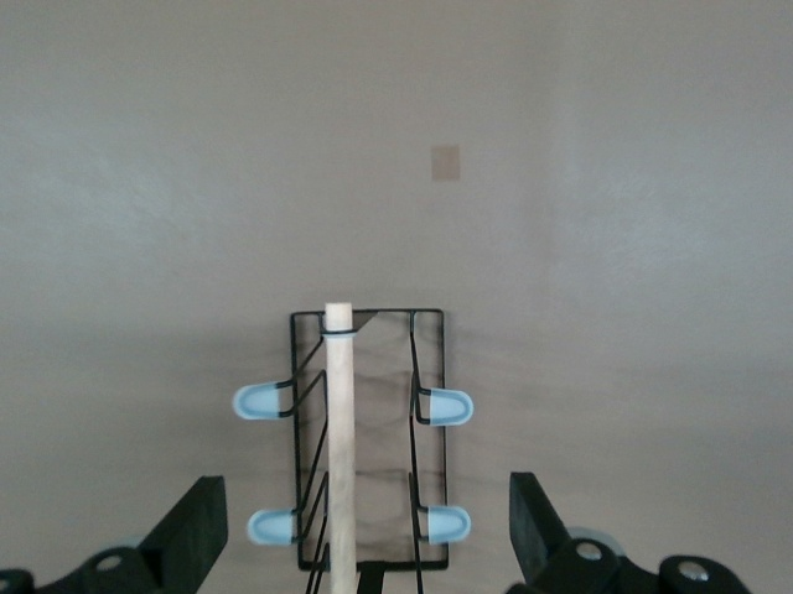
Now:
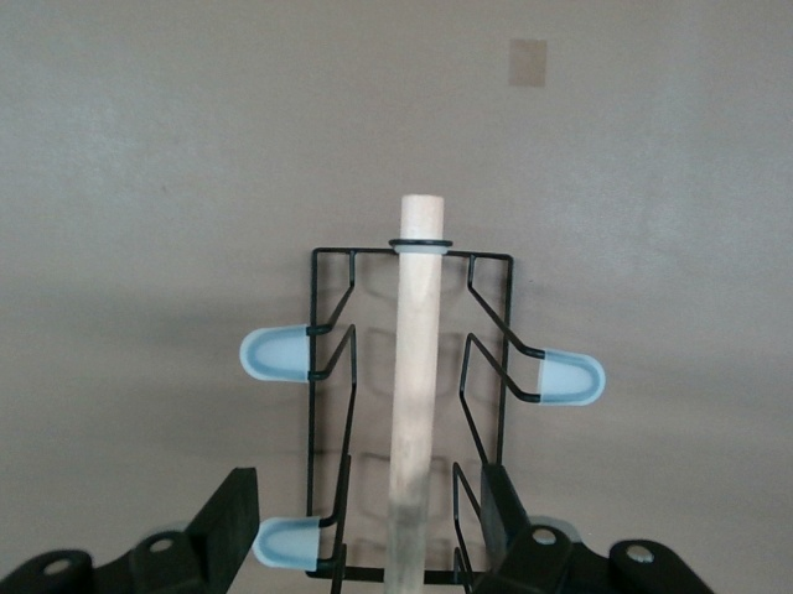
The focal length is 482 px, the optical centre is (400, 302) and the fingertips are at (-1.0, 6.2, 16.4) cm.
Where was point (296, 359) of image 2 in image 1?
[270, 403]
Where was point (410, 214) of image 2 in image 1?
[330, 315]
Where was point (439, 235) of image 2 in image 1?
[349, 326]
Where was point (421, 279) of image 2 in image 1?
[339, 354]
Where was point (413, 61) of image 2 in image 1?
[358, 166]
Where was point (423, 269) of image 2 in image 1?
[339, 348]
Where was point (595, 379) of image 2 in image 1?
[466, 406]
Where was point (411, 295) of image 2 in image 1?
[334, 362]
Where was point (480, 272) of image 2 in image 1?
[420, 323]
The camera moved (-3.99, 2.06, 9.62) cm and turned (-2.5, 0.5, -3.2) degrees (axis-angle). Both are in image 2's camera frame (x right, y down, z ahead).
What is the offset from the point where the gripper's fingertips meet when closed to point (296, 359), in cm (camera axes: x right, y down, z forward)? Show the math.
Match in image 1: (270, 403)
Lens distortion: small
With the camera's turn undone = (270, 403) rotated by (2.5, -0.5, 3.2) degrees = (262, 374)
Parallax in x = 262 − 296 = -34 px
Pixels from centre = 262 − 400 = -138 px
Depth = (focal length × move right − pixels from centre × move ahead) ÷ parallax = (482 × (-3.99) − (-138) × 9.62) ÷ (-34) = (-1923.18 − (-1327.56)) ÷ (-34) = -595.62 ÷ (-34) = 17.5 cm
Right of the camera = (x − centre x) × depth ÷ focal length = (296 − 400) × 17.5 ÷ 482 = -3.8 cm
Down from the camera = (y − centre y) × depth ÷ focal length = (359 − 302) × 17.5 ÷ 482 = 2.1 cm
Offset = (right, down, depth) − fingertips = (-3.8, 2.1, 17.5) − (-1.0, 6.2, 16.4) = (-2.8, -4.1, 1.1) cm
Would the fingertips close on that exact spot? no
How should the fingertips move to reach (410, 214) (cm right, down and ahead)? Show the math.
Match in image 1: (330, 315)
Lens distortion: small
With the camera's turn undone = (330, 315) rotated by (2.5, -0.5, 3.2) degrees = (326, 290)
Parallax in x = 326 − 410 = -84 px
Pixels from centre = 326 − 400 = -74 px
Depth = (focal length × move right − pixels from centre × move ahead) ÷ parallax = (482 × (-3.99) − (-74) × 9.62) ÷ (-84) = (-1923.18 − (-711.88)) ÷ (-84) = -1211.3 ÷ (-84) = 14.4 cm
Right of the camera = (x − centre x) × depth ÷ focal length = (410 − 400) × 14.4 ÷ 482 = 0.3 cm
Down from the camera = (y − centre y) × depth ÷ focal length = (214 − 302) × 14.4 ÷ 482 = -2.6 cm
Offset = (right, down, depth) − fingertips = (0.3, -2.6, 14.4) − (-1.0, 6.2, 16.4) = (1.3, -8.8, -2.0) cm
Would the fingertips close on that exact spot? no
